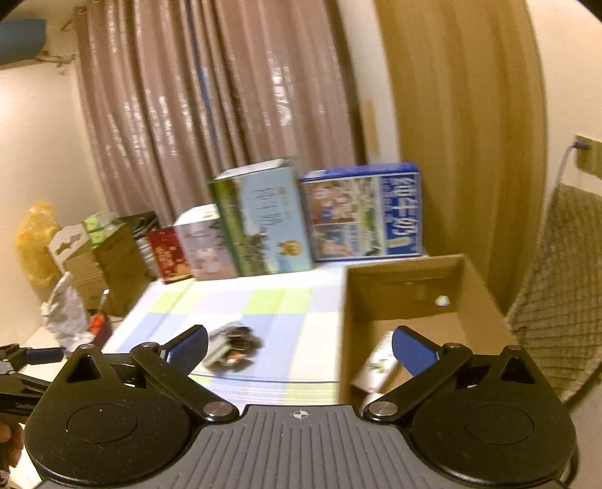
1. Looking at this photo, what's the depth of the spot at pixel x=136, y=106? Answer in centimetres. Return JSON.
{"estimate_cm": 133.8}
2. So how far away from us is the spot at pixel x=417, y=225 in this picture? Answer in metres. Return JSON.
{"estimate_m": 0.632}
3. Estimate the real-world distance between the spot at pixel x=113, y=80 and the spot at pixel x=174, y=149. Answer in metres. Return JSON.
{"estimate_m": 0.749}
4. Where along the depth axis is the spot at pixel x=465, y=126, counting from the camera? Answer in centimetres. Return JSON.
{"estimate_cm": 58.2}
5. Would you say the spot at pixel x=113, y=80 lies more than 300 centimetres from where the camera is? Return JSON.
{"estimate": false}
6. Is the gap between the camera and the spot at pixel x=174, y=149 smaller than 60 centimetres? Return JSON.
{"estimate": false}
